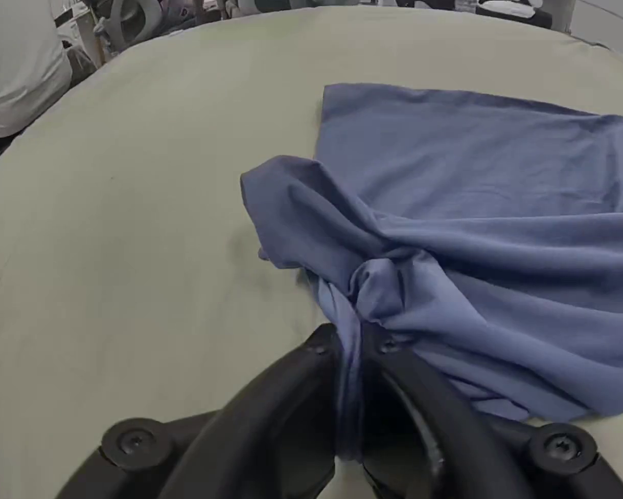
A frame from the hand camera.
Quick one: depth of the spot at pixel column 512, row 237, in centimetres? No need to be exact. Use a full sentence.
In this image, the depth of the spot at pixel column 512, row 237 is roughly 14 centimeters.
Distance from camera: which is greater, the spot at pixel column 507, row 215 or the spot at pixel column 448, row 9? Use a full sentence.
Looking at the spot at pixel column 507, row 215 and the spot at pixel column 448, row 9, the one further back is the spot at pixel column 448, row 9.
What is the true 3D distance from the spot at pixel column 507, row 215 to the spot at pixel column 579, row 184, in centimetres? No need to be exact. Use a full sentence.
Measured point to point, the spot at pixel column 507, row 215 and the spot at pixel column 579, row 184 are 9 centimeters apart.
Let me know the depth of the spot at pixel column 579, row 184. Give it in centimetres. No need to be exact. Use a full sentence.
The range from the camera to the spot at pixel column 579, row 184 is 16 centimeters.
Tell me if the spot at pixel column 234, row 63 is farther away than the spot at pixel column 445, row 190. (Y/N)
Y
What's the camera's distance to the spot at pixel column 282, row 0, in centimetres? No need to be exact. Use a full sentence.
By my estimate, the spot at pixel column 282, row 0 is 69 centimeters from the camera.
